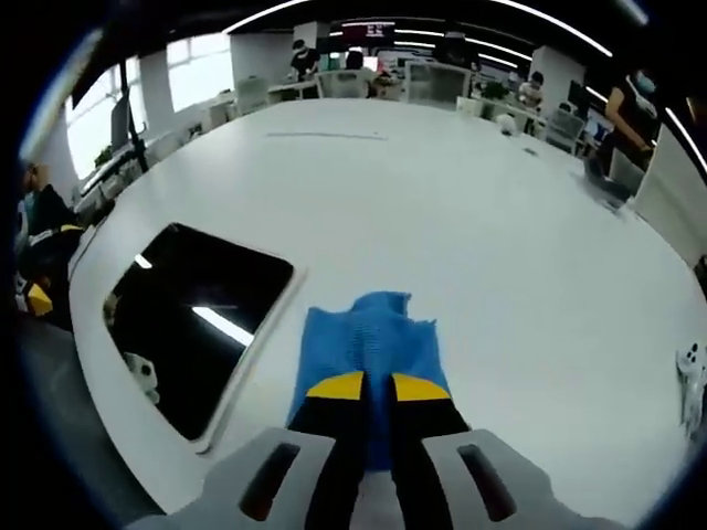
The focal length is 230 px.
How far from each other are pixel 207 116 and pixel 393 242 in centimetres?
505.4

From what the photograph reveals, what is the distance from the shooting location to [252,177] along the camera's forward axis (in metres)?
0.295

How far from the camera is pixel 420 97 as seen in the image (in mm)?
1327

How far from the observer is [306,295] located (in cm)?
16.5

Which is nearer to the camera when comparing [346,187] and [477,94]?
[346,187]

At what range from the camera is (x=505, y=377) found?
0.123 m

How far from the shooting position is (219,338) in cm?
13.1

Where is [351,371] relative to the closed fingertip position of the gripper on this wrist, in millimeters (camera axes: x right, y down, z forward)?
(-19, -4, -19)

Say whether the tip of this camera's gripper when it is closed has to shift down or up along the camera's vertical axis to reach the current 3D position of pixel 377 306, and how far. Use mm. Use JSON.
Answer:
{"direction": "up", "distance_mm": 35}

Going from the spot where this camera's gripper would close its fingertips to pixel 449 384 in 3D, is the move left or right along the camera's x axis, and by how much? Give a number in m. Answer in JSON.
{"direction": "right", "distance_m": 0.038}

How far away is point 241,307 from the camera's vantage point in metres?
0.149

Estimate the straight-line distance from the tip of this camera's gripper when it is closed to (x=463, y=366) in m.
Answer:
0.050

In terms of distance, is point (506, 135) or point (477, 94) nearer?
point (506, 135)

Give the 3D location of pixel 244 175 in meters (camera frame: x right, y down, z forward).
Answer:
(-0.191, -0.147, 0.304)

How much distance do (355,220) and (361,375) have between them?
15.7 cm

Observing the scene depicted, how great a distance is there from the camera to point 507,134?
0.586m

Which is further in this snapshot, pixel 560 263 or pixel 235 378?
pixel 560 263

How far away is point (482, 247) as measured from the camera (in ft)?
0.665

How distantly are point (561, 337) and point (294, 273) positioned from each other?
0.225 meters

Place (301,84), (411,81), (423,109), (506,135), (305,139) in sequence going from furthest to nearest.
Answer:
1. (301,84)
2. (411,81)
3. (423,109)
4. (506,135)
5. (305,139)

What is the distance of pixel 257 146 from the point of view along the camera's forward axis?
40.1cm

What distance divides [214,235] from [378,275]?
0.563 ft

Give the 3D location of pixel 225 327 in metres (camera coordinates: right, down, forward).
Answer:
(-0.099, 0.040, 0.137)

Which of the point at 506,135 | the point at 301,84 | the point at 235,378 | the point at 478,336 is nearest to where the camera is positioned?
the point at 235,378

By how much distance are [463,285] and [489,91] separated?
10.566 feet

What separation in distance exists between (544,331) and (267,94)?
4.086 m

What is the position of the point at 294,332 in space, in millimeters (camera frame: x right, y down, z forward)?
(-49, 42, 145)
